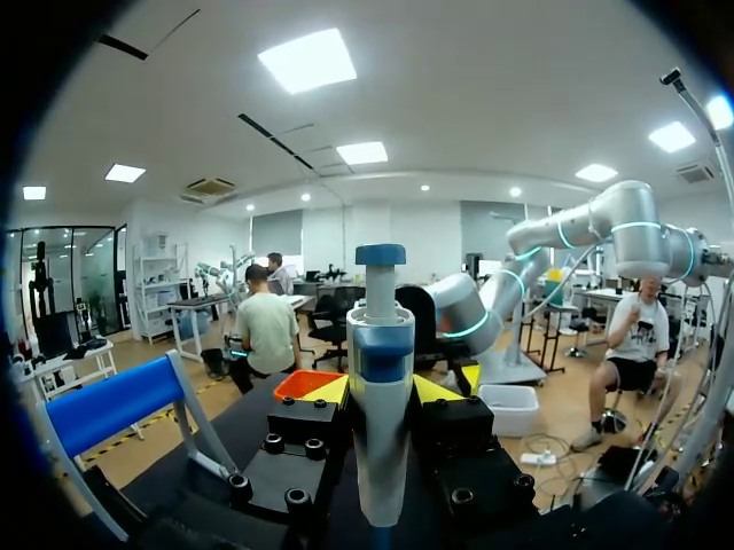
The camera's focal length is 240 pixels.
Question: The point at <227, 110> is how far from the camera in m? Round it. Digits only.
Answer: 1.5

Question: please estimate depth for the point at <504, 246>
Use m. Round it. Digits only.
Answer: 5.1

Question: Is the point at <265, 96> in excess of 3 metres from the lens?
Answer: no

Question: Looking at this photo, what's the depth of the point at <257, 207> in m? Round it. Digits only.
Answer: 4.9

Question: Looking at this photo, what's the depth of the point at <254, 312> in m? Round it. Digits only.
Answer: 1.6

